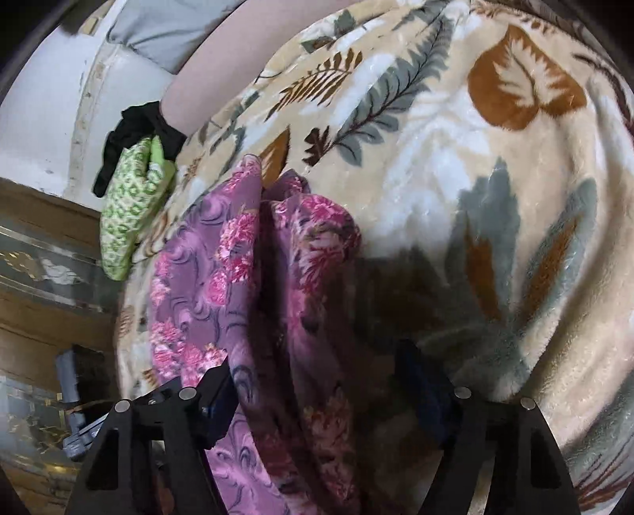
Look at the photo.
Operator: In terms of distance from the camera, by what margin does the spot at (461,380) exceed the spot at (452,413)? Say it as you would aloud.
Robot: Twenty-three millimetres
Operator: In terms of distance from the camera, by what margin does the spot at (152,158) exceed the spot at (306,307)? Say it as you would aloud.
Robot: Four hundred twelve millimetres
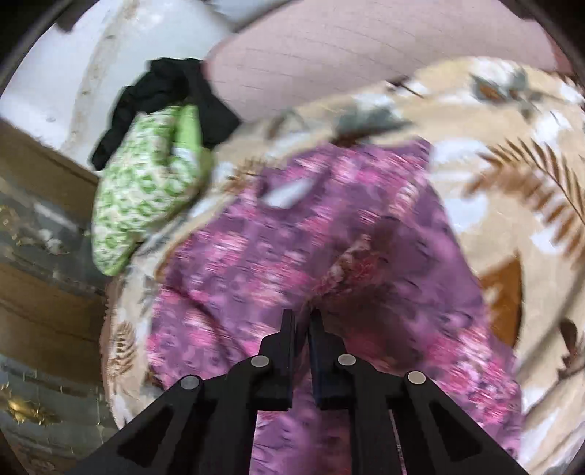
Operator: In terms of distance from the camera, by what margin does the spot at (120,196) exceed the spot at (272,195)? Say it as you would aloud.
Robot: One hundred eight millimetres
Operator: In terms of distance from the camera, by what margin does the spot at (301,138) exceed the spot at (372,73)? Say it as you would aloud.
Robot: Eighty-seven millimetres
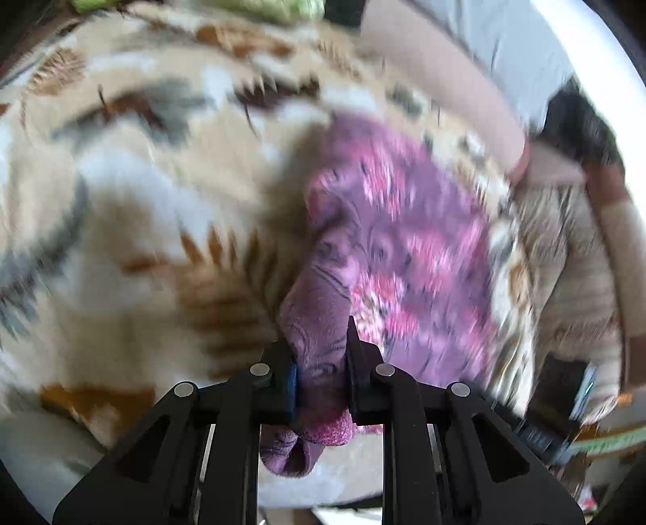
Operator: In terms of distance from the camera, by what margin does the spot at (295,170) exceed the spot at (174,320)? Say it as you would aloud.
Robot: Eighty-eight millimetres
Operator: In terms of distance from the camera, by what margin does the spot at (487,196) exceed the spot at (418,352)? Say it as you would aloud.
Robot: Three hundred twenty millimetres
